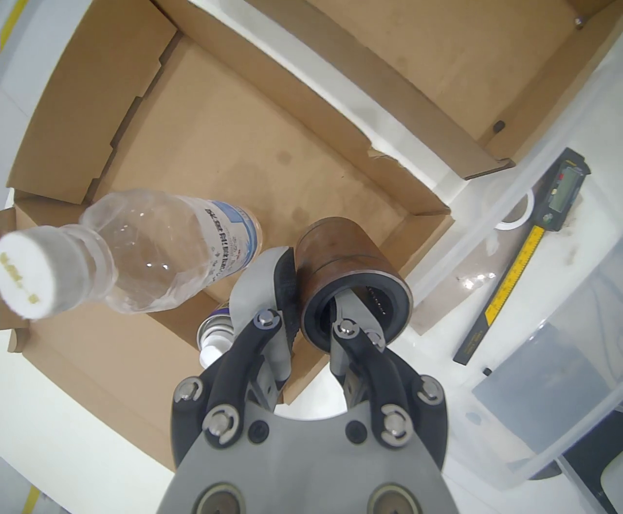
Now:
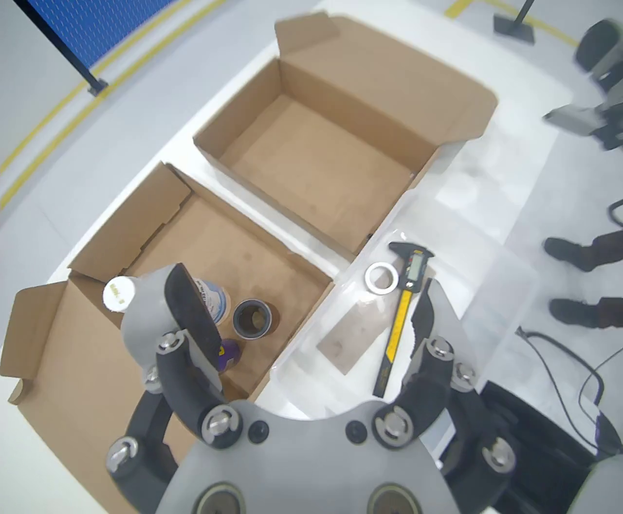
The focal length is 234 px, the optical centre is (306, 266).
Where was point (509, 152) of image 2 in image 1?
out of view
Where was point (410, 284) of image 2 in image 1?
[548, 216]
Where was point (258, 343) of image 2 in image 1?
hidden
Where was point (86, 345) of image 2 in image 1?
hidden
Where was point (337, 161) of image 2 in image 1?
out of view
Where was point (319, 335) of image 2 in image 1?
hidden
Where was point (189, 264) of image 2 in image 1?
[190, 170]
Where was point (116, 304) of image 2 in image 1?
[24, 305]
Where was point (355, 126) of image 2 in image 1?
out of view
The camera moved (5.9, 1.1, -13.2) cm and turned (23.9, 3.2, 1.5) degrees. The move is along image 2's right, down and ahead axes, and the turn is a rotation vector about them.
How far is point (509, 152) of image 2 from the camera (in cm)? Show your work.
In image 1: out of view, so can't triangulate
Depth: about 40.7 cm
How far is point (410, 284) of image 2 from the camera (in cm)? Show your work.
In image 1: (548, 216)
Lens distortion: too large to triangulate
Depth: about 35.2 cm
